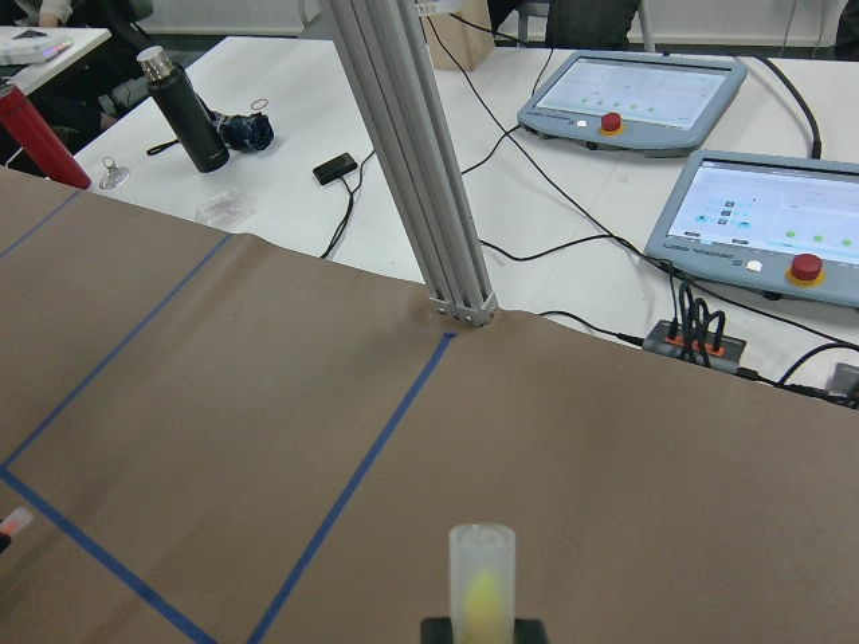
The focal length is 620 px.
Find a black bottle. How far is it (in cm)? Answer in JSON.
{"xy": [171, 90], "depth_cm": 109.5}
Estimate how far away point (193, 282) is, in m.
0.826
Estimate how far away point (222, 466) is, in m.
0.617
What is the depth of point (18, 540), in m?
0.623
